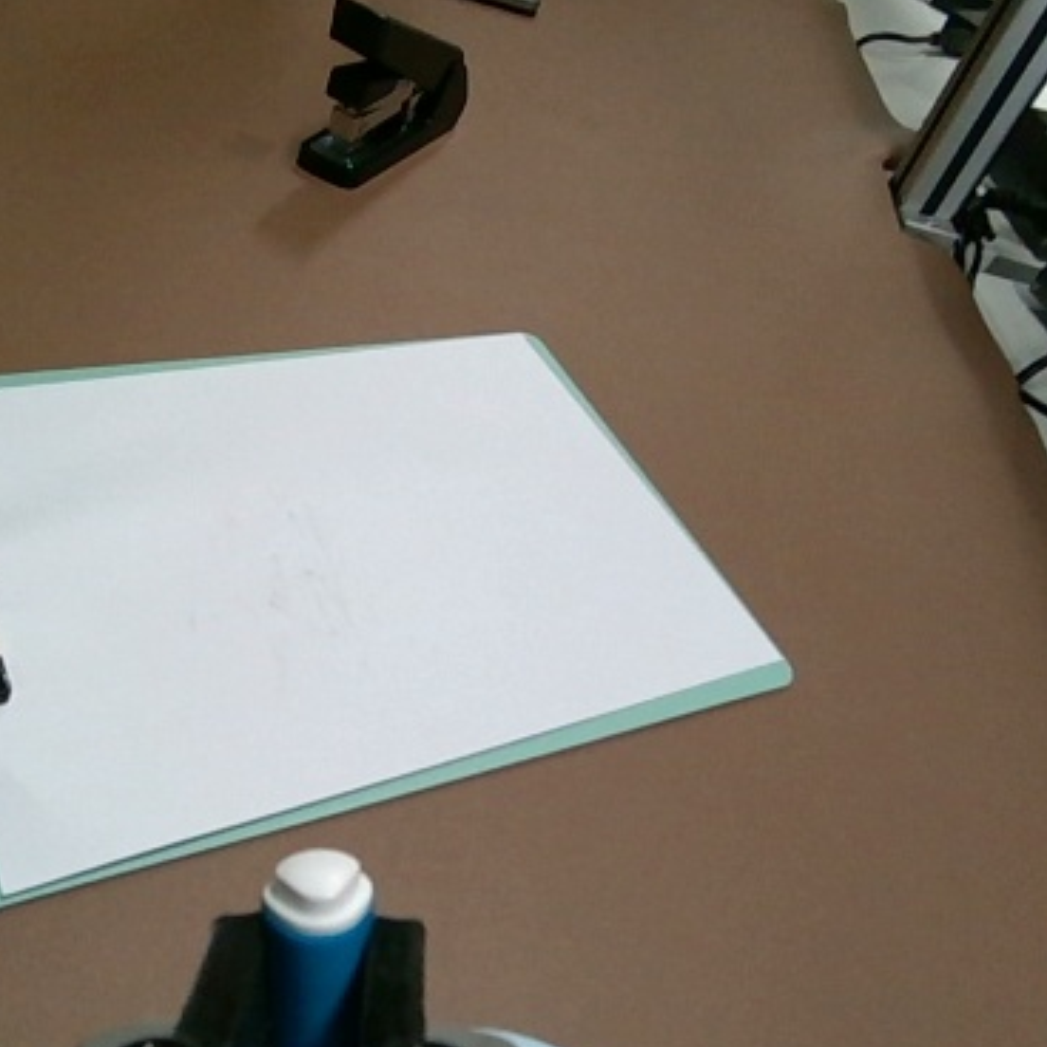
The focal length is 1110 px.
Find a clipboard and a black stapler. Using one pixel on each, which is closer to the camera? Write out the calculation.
Clipboard: pixel (317, 584), depth ≈ 40.1 cm
Black stapler: pixel (399, 101), depth ≈ 62.8 cm
Compare the depths: 40.1 < 62.8
Closer to the camera: clipboard
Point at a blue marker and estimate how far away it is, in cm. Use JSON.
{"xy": [317, 900], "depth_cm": 14.9}
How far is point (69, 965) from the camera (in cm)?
29.2
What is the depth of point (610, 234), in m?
0.64
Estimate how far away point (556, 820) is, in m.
0.36
